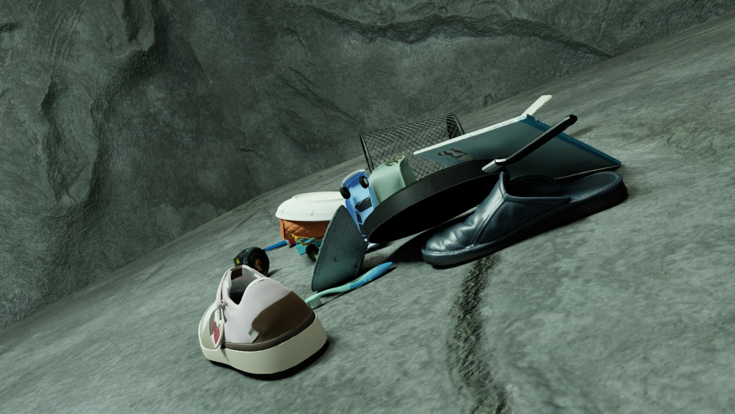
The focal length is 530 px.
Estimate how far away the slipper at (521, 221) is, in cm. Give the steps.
Edge pixels: (421, 256), (622, 177)
Real size across the view ~ 27.7 cm
Size in the image = sqrt((622 - 421)**2 + (256 - 177)**2) = 216 px
Distance from the camera = focal length * real size / size in the image = 530 * 27.7 / 216 = 68.0 cm
